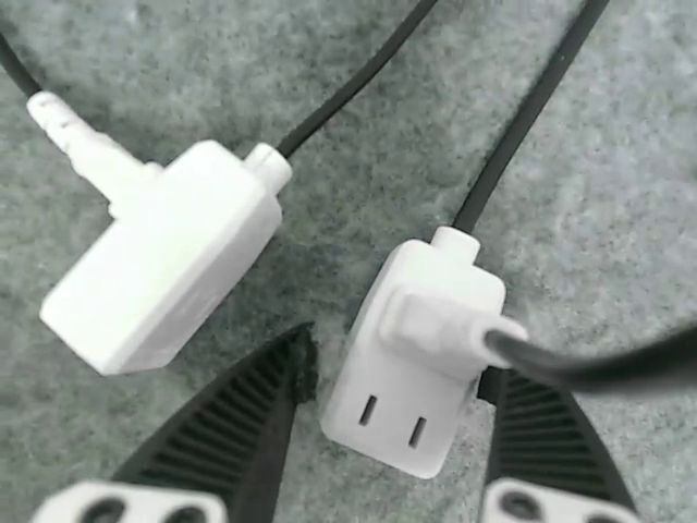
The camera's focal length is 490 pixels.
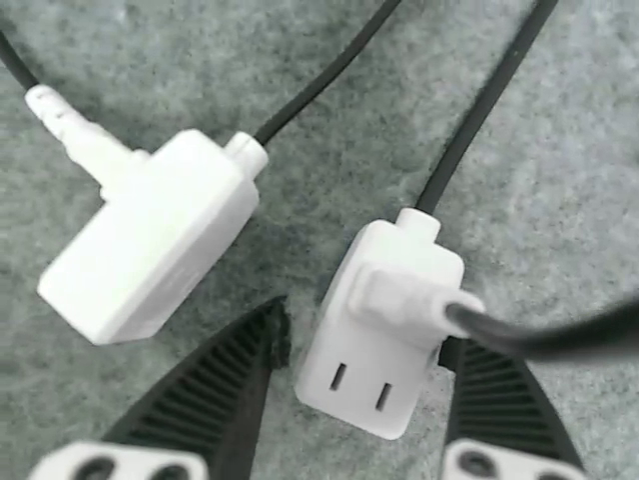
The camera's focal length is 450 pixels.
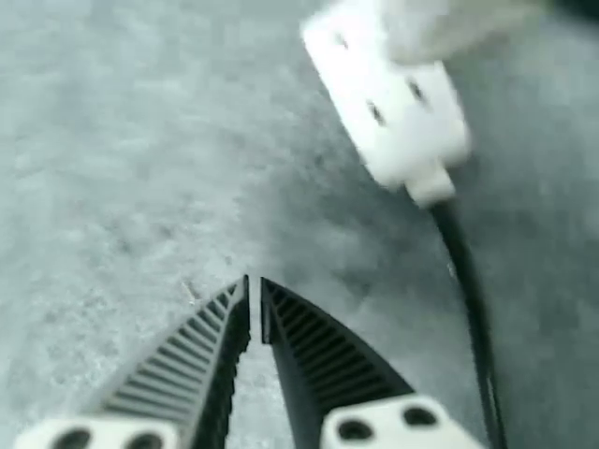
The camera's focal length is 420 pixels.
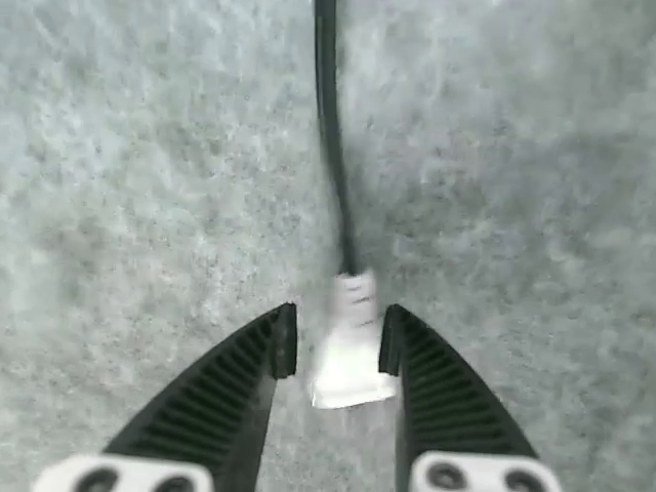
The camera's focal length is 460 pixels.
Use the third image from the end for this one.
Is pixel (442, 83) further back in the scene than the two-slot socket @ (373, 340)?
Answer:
Yes.
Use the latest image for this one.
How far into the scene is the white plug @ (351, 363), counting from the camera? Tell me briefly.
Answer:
Approximately 14.9 cm.
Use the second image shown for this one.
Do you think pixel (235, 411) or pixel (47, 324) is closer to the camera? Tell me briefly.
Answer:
Pixel (235, 411) is closer.
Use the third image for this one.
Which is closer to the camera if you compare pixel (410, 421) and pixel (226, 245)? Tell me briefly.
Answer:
Pixel (410, 421) is closer to the camera.
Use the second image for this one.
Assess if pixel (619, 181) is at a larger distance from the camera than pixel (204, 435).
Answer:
Yes.
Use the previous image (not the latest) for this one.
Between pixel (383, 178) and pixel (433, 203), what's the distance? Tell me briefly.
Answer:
About 2.1 cm.
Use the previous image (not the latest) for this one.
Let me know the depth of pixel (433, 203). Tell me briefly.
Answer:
11.9 cm or so.
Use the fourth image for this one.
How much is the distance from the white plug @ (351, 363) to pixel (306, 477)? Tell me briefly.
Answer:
I'd say 5.1 cm.
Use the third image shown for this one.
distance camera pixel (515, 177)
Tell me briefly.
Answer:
Looks like 11.4 cm.
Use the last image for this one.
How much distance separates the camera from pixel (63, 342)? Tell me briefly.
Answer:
Looks like 15.0 cm.
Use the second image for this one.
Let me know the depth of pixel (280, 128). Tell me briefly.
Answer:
12.3 cm or so.
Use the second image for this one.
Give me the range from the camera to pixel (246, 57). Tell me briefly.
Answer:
I'd say 13.0 cm.
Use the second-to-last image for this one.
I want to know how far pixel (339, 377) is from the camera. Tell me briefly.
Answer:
I'd say 8.6 cm.
